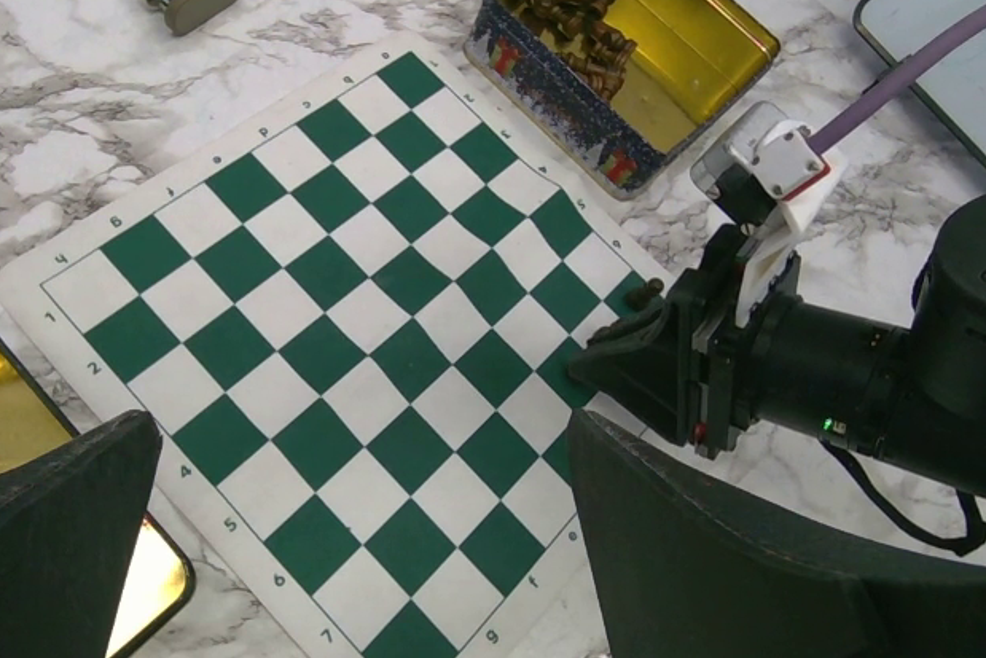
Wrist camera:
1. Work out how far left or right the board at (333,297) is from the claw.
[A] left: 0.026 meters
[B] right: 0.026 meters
[A] left: 0.026 meters
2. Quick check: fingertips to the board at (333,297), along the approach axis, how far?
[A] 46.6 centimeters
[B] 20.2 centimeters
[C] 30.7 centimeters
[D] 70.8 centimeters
[B] 20.2 centimeters
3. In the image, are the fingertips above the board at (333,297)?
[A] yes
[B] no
[B] no
